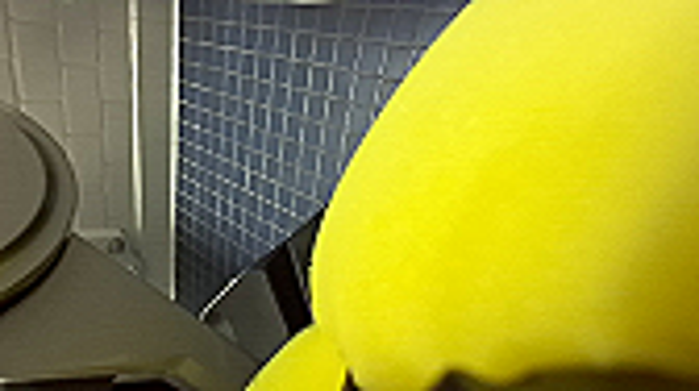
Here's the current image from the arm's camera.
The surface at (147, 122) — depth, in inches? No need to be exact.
Approx. 39in
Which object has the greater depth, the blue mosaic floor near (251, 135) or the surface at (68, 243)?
The blue mosaic floor near (251, 135)
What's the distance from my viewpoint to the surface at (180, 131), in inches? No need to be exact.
Approx. 40in
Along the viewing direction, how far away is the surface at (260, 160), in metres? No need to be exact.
Approx. 0.83m
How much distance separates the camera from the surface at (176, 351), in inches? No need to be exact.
Approx. 8in
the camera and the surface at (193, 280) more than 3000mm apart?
No
